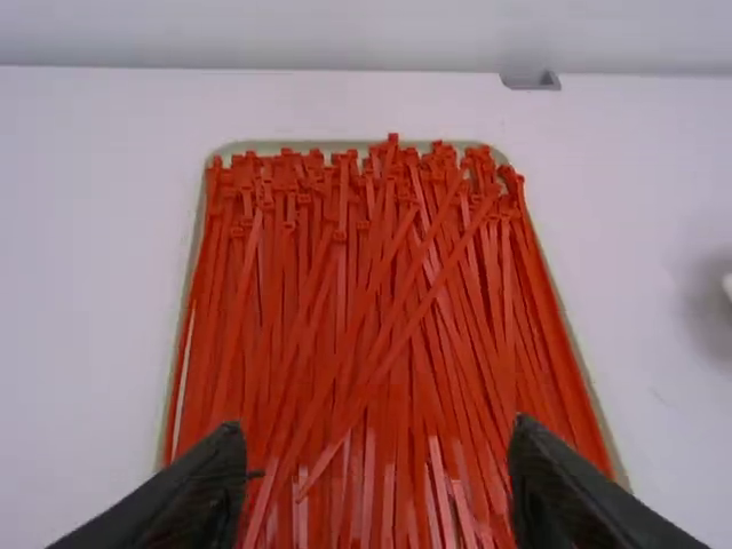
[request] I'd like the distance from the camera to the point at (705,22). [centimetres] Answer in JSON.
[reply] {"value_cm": 50.1}
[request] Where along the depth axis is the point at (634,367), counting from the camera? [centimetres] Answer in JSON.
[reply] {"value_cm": 30.6}
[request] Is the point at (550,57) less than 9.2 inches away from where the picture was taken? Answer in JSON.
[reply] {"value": false}
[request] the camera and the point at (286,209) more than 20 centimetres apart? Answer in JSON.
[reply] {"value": true}
